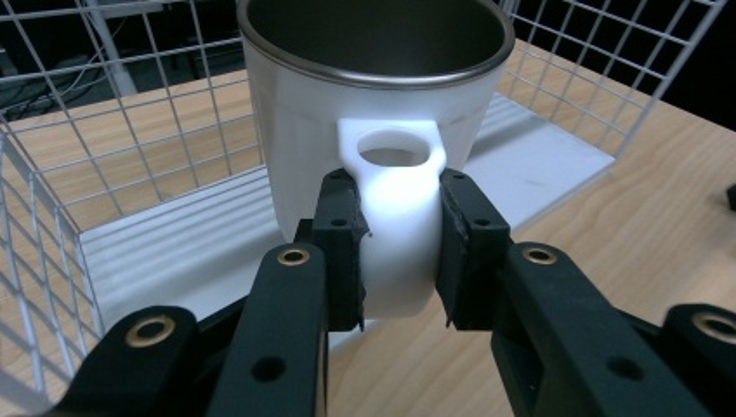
Which is farther out, the spot at pixel x=0, y=148 or the mug seen at x=374, y=112? Use a full sentence.
Answer:
Between the spot at pixel x=0, y=148 and the mug seen at x=374, y=112, the more distant from the lens is the spot at pixel x=0, y=148.
How far into the scene is the spot at pixel x=532, y=178, counting from the camera (m)? Use a full sentence.
Answer:
The distance between the lens and the spot at pixel x=532, y=178 is 0.30 m.
Can you tell if the spot at pixel x=150, y=271 is more than 0.4 m away from the camera?
Answer:
No
